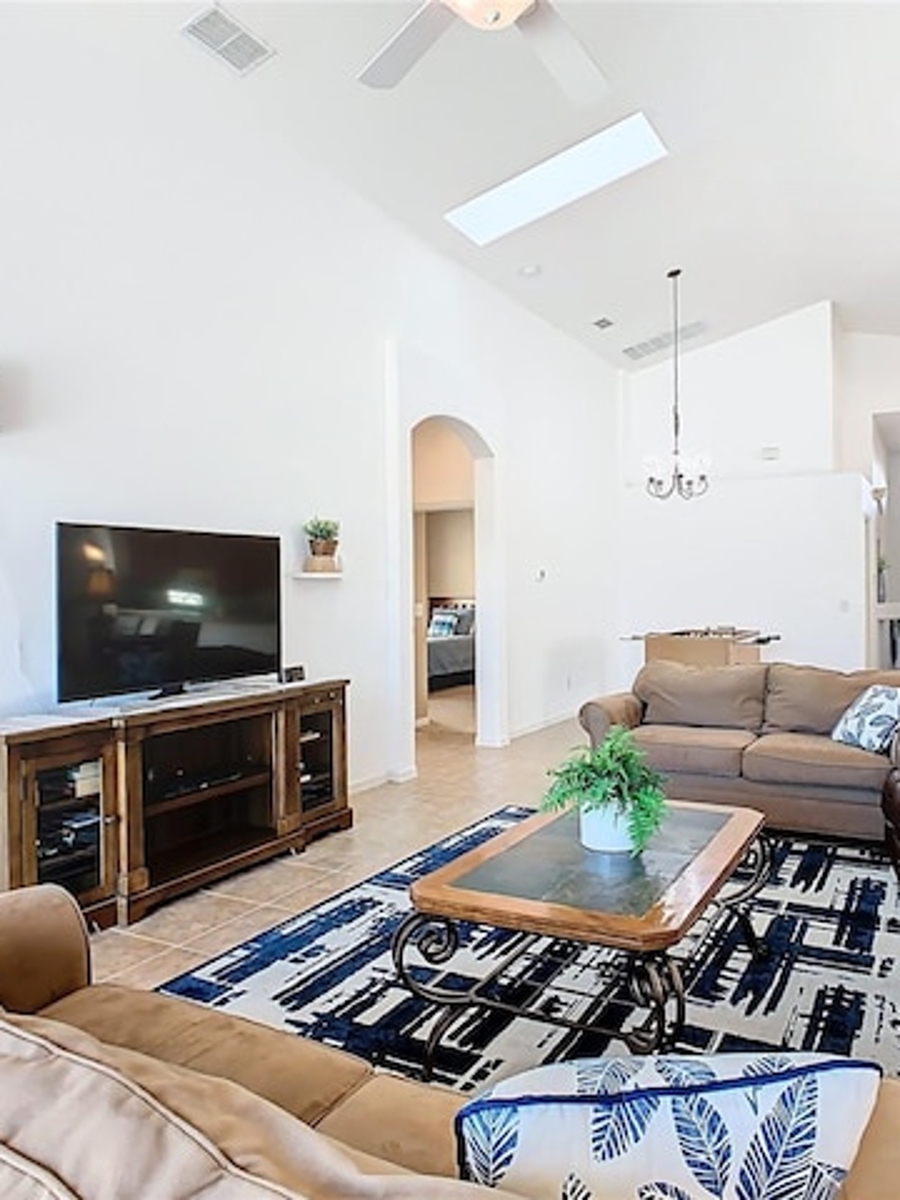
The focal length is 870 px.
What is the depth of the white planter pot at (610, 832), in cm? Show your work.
Edge pixels: (579, 828), (632, 828)
Actual size: about 17.0 cm
Apparent size = 632 - 579 = 53 px
Distance = focal length * actual size / apparent size = 870 * 17.0 / 53 = 279.1 cm
